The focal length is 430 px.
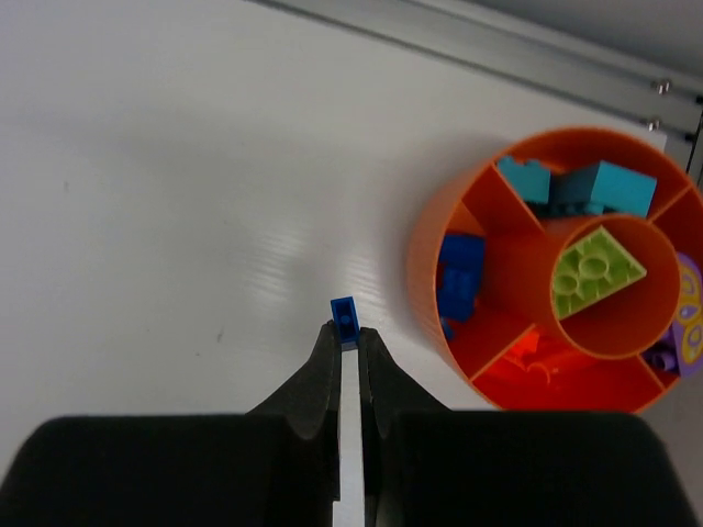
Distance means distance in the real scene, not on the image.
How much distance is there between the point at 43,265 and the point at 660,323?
13.49 inches

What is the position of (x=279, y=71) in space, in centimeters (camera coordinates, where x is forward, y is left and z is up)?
(27.5, 5.1, 12.6)

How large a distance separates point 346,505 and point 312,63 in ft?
0.87

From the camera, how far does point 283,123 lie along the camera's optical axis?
0.28m

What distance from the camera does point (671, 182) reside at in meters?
0.21

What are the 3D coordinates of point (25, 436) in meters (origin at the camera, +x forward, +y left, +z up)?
(0.275, 0.215, -0.108)

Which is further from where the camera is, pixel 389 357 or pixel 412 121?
pixel 412 121

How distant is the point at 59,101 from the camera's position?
0.863ft

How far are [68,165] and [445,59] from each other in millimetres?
255

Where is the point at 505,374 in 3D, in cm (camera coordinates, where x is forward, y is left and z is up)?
(24.2, -8.2, -6.0)

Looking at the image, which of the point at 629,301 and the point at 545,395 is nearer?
the point at 629,301

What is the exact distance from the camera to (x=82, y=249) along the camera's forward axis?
0.887ft

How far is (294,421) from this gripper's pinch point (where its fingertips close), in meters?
0.08

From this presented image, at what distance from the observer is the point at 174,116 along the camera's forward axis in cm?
27.0

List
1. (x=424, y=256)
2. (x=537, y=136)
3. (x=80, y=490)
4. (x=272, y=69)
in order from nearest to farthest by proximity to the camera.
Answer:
(x=80, y=490) < (x=537, y=136) < (x=424, y=256) < (x=272, y=69)

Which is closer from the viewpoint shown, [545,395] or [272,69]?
[545,395]

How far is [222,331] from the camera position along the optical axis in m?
0.28

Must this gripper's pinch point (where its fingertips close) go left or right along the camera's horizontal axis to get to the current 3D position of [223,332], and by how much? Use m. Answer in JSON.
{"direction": "left", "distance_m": 0.086}

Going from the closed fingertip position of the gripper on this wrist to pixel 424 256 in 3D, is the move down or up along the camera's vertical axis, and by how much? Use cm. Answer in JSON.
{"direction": "up", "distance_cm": 2.8}

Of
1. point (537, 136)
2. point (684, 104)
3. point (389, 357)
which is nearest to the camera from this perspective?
point (389, 357)

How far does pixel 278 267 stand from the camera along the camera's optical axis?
0.932 ft

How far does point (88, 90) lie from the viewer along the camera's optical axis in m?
0.26

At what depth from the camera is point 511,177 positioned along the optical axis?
9.23 inches

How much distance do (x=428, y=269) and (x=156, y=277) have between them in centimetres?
17.8

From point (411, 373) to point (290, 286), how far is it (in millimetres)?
103

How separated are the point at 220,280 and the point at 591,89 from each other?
0.964 feet

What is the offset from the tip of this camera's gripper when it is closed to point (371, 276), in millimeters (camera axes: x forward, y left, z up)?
(142, -11, 17)
